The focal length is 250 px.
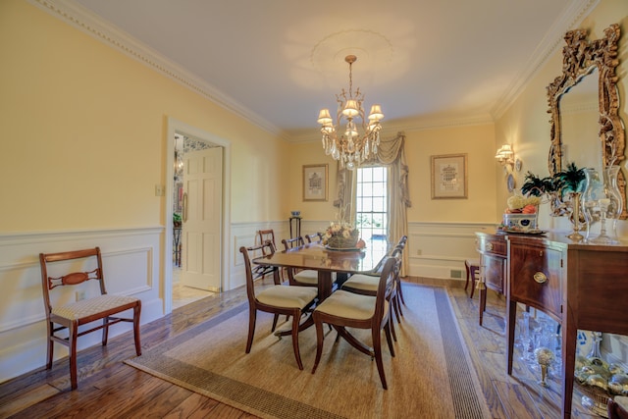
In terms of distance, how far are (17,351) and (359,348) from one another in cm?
249

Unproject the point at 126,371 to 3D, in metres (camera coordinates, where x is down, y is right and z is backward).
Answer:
(1.20, -1.39, -1.88)

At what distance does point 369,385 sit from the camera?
173 cm

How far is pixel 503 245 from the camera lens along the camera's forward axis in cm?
221

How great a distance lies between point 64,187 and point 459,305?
4264 millimetres

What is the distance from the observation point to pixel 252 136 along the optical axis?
4.36m

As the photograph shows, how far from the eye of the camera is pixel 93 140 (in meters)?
2.24

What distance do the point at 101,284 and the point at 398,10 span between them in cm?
341

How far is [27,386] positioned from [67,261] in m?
0.86

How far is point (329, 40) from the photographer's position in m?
2.43

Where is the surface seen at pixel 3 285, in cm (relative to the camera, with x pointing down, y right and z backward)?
(53, -217, -177)

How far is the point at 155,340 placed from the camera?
231cm

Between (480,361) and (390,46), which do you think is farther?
(390,46)

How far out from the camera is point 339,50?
2.57m

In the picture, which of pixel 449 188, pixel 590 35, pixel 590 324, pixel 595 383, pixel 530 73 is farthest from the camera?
pixel 449 188

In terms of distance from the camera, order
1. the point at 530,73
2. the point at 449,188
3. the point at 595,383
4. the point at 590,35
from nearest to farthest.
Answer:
the point at 595,383, the point at 590,35, the point at 530,73, the point at 449,188

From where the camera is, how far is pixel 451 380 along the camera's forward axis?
179cm

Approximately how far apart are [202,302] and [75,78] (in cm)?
264

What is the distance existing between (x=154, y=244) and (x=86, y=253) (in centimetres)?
65

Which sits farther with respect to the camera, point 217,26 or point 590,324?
point 217,26

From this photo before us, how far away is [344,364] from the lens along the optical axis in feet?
6.45

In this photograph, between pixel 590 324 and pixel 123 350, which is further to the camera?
pixel 123 350

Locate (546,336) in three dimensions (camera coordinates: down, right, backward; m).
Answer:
(1.03, 1.89, -2.06)
